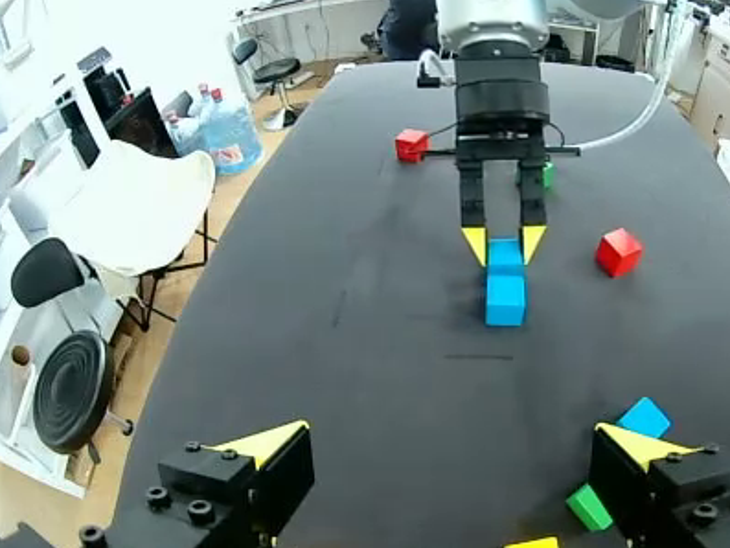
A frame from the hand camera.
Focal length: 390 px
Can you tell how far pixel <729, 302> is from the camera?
That's 0.255 meters.
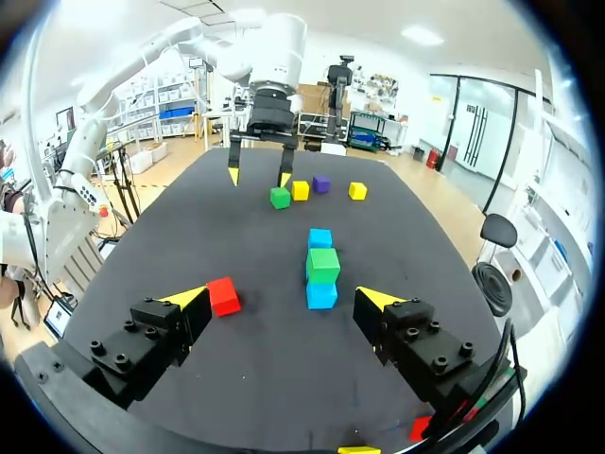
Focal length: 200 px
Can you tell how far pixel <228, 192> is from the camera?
That's 0.426 meters.
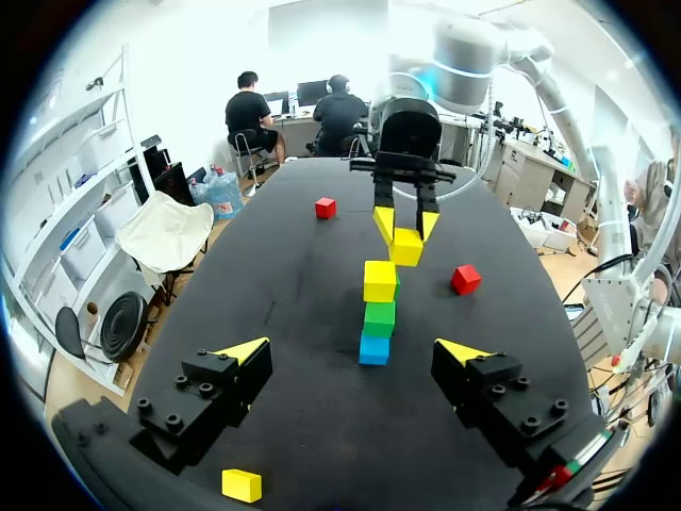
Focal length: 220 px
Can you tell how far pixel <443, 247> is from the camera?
That's 0.381 meters.
